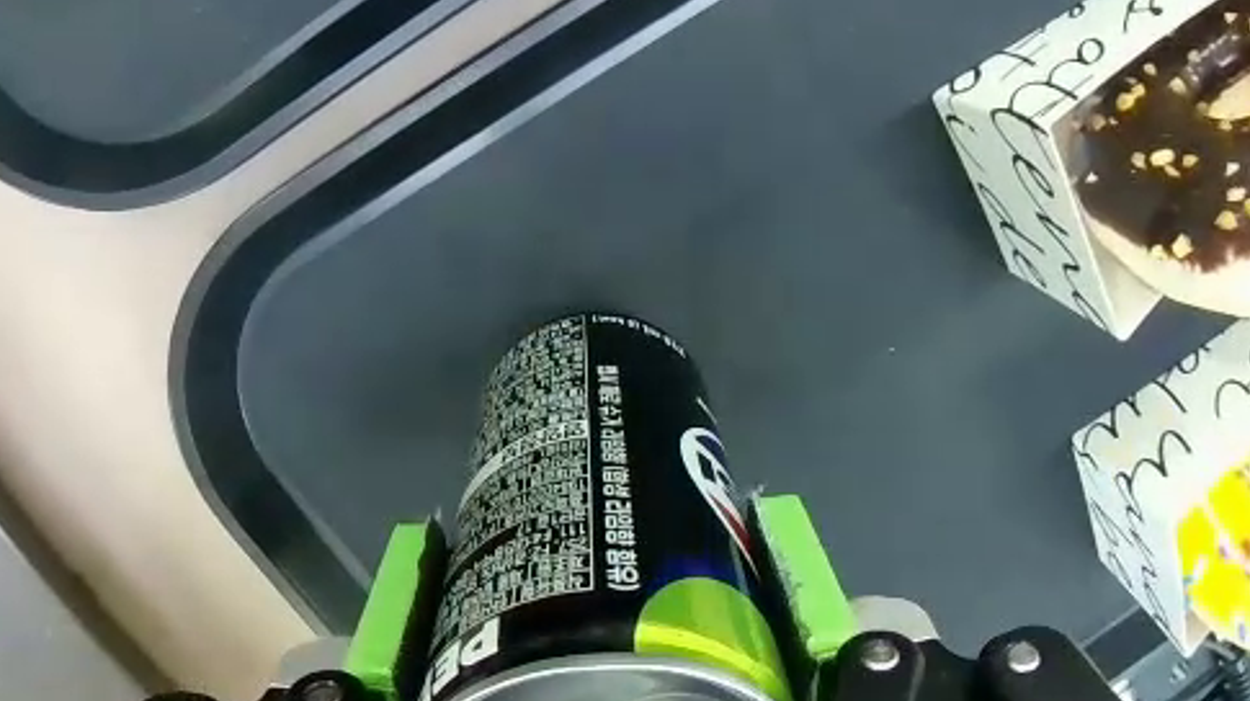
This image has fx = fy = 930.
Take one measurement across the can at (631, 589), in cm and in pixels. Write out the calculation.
Actual size ≈ 4.4 cm
Edges: (443, 599), (757, 583)
Apparent size = sqrt((757 - 443)^2 + (599 - 583)^2) = 314 px
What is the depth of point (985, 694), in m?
0.09
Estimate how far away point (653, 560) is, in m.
0.12
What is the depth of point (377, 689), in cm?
10.9
